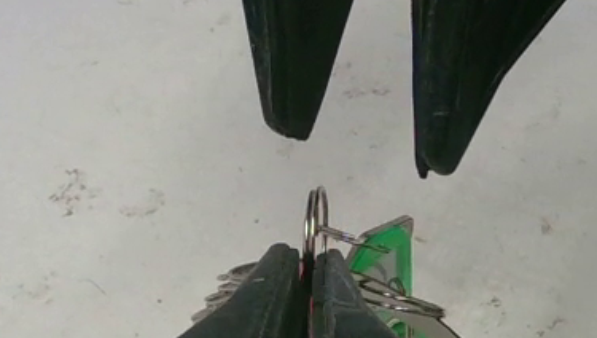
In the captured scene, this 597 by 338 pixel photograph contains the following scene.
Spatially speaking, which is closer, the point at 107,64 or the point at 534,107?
the point at 534,107

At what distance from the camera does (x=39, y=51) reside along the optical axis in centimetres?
51.3

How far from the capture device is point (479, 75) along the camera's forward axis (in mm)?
153

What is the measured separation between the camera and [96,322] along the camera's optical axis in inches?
13.31

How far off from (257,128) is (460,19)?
0.297 m

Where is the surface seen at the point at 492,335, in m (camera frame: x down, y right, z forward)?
(0.076, 0.089, 0.311)

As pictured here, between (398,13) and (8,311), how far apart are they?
0.326 meters

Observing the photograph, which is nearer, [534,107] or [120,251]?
[120,251]

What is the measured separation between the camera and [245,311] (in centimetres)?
10.3

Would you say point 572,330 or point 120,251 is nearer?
point 572,330

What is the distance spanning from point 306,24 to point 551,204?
0.794 feet

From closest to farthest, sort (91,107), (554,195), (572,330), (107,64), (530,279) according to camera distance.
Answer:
(572,330) → (530,279) → (554,195) → (91,107) → (107,64)

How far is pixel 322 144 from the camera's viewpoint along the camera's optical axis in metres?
0.413

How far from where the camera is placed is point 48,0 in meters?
0.565

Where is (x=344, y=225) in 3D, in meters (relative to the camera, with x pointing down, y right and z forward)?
(0.030, 0.025, 0.367)

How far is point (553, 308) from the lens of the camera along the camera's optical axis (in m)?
0.318

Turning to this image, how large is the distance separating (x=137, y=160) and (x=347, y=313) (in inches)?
13.24

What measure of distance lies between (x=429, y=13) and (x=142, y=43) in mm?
397

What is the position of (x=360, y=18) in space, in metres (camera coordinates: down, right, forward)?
(-0.110, 0.046, 0.505)

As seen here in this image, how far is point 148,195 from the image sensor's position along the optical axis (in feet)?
1.301

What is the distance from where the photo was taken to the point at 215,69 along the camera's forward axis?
1.570 feet

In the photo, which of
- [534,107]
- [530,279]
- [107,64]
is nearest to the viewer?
[530,279]

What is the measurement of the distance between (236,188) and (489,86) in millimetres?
249
